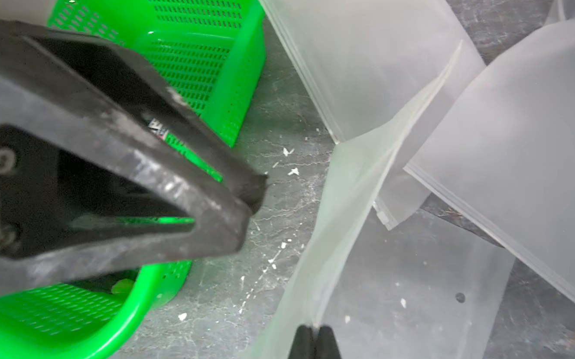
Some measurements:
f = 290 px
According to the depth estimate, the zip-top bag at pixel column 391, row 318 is 244mm from the camera.
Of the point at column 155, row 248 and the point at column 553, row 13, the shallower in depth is the point at column 155, row 248.
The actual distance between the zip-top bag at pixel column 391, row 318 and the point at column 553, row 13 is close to 345mm.
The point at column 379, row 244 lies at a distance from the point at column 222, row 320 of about 160mm.
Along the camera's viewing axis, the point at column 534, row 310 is 219mm out.
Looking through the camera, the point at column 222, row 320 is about 280mm away.
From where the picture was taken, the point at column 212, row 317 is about 283mm away.
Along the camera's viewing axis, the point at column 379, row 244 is 266mm out.
